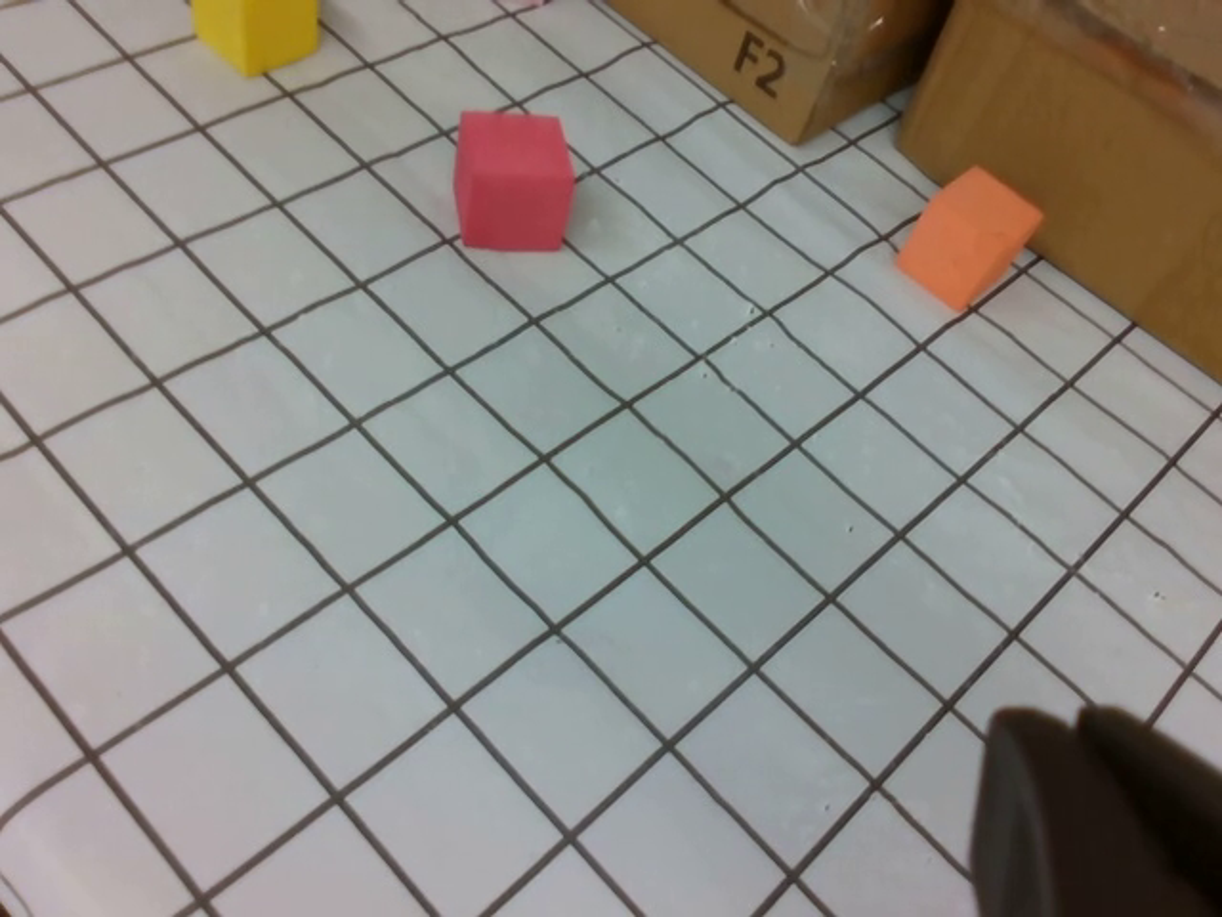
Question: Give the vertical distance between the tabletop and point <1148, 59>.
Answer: approx. 96 millimetres

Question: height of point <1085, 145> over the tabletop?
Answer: approx. 55 millimetres

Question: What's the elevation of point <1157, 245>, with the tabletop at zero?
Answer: approx. 37 millimetres

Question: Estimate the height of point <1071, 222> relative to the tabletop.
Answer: approx. 24 millimetres

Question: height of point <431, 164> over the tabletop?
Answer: approx. 0 millimetres

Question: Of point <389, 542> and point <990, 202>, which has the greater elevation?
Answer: point <990, 202>

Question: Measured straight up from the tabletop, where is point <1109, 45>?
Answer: approx. 92 millimetres

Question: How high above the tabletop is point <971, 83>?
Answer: approx. 48 millimetres

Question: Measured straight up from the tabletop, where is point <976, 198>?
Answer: approx. 36 millimetres

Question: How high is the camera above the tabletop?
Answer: approx. 300 millimetres

